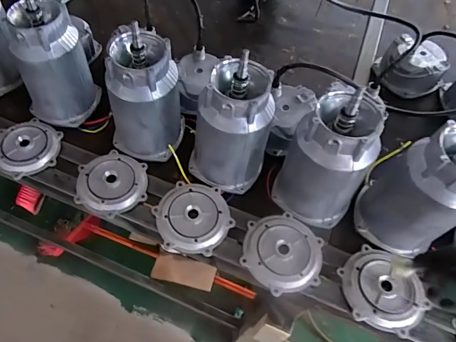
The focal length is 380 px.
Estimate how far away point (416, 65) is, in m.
0.794
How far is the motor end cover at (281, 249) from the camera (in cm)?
61.6
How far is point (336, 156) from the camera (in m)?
0.535
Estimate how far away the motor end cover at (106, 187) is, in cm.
68.3
